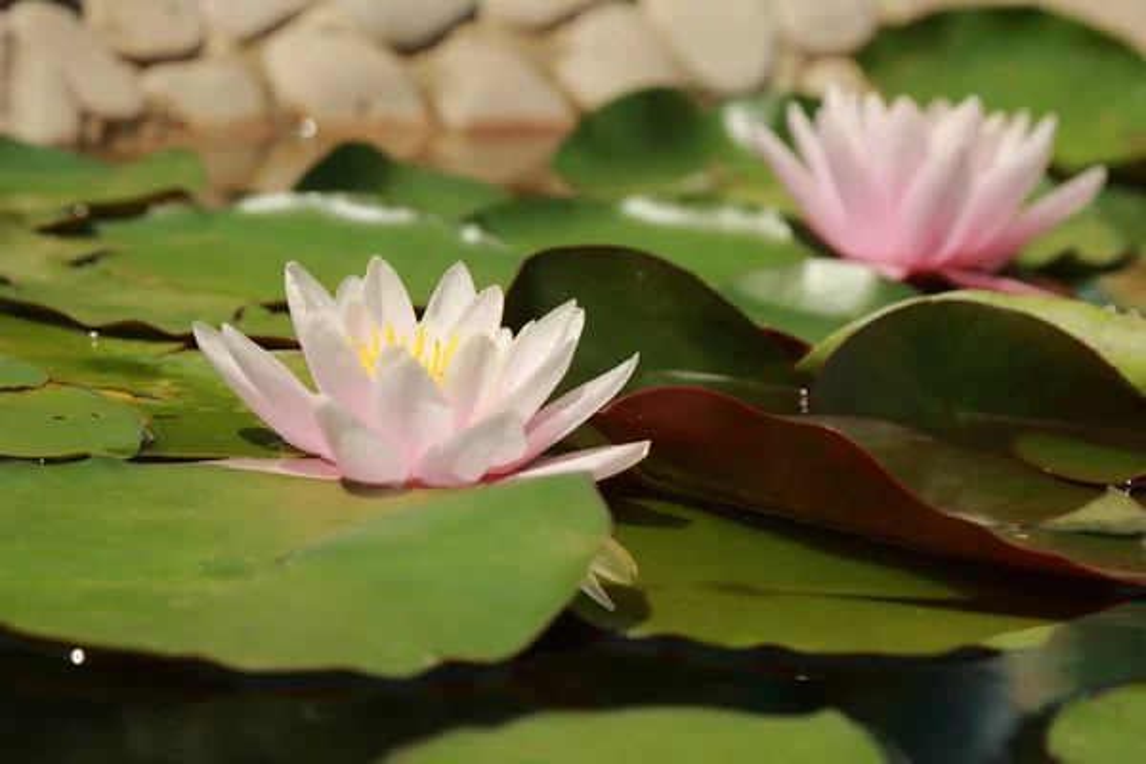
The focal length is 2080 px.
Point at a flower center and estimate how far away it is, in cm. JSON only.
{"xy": [417, 350], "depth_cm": 50.1}
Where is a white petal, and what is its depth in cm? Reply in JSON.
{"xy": [589, 463], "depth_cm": 48.8}
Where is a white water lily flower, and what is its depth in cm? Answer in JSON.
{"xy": [424, 388], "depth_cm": 46.9}
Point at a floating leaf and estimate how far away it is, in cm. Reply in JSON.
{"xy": [805, 587], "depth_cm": 47.6}
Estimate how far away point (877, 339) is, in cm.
56.8
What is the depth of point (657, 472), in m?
0.530
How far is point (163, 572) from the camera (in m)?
0.440
